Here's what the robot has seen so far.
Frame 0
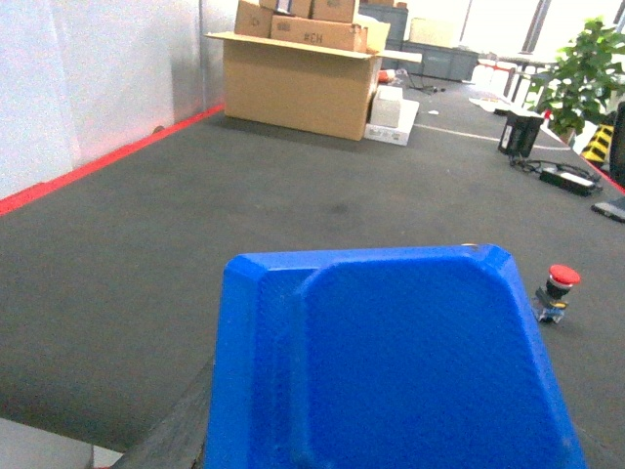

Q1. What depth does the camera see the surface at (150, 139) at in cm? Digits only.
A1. 105.5

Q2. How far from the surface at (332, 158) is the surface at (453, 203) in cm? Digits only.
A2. 34.9

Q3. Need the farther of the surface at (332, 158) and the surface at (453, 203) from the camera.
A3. surface at (332, 158)

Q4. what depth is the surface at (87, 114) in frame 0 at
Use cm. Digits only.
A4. 85.0

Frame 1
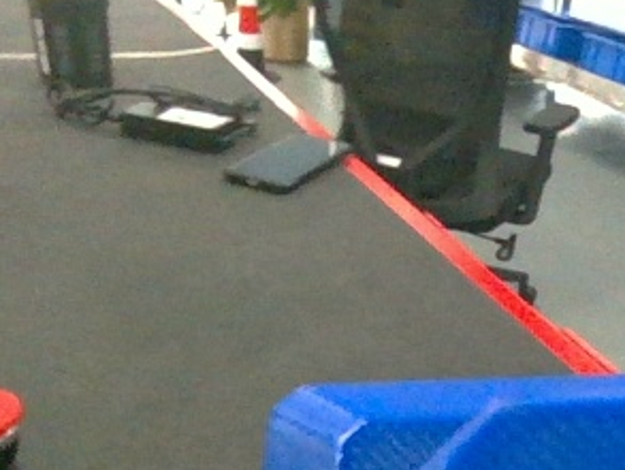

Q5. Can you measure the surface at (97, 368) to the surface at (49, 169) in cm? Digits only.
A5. 42.4

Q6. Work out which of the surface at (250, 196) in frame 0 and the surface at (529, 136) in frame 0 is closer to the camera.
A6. surface at (250, 196) in frame 0

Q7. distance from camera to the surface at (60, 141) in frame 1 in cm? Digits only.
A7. 110.5

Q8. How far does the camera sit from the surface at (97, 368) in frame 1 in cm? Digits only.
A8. 65.3

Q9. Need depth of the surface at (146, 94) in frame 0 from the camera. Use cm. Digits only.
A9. 102.5

